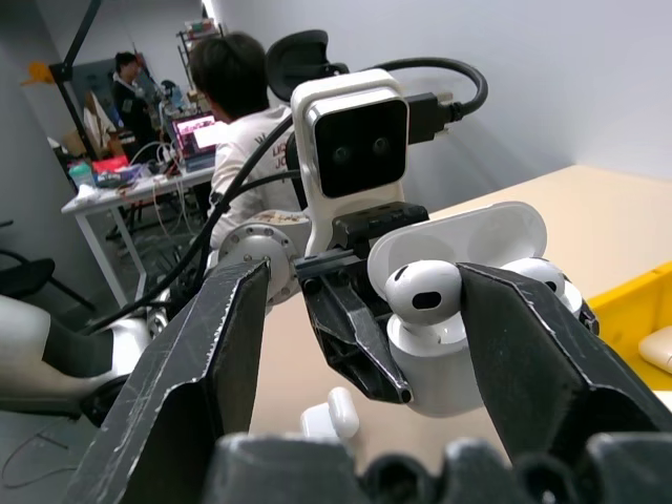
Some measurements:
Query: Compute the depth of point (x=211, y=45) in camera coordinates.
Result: I'd estimate 39.0 inches.
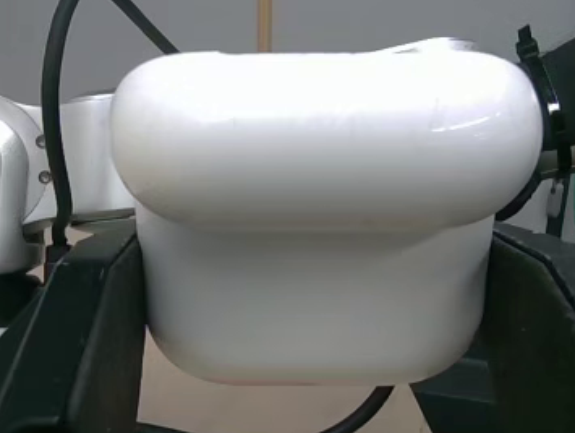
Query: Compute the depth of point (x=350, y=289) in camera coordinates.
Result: I'd estimate 3.5 inches.
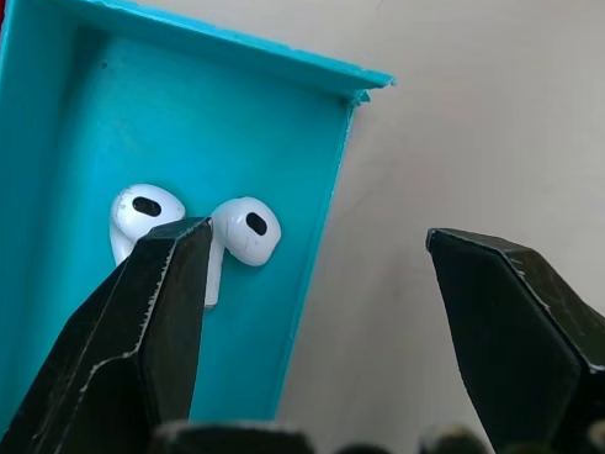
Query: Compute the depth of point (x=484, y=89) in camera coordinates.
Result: I'd estimate 4.8 inches.
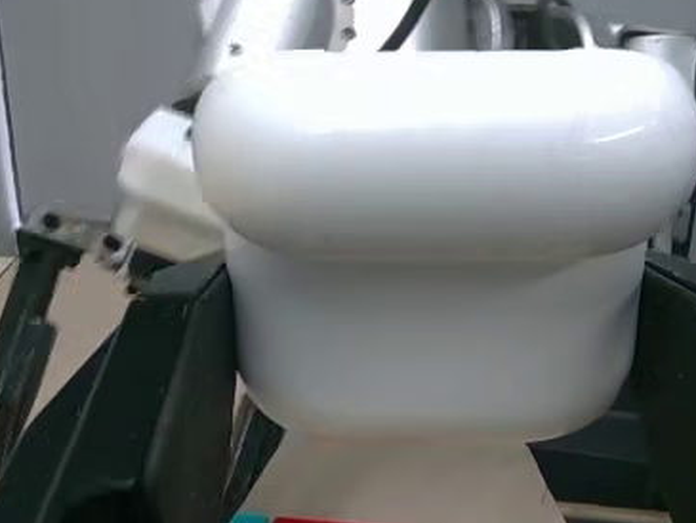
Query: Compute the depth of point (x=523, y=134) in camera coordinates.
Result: I'd estimate 2.9 inches.
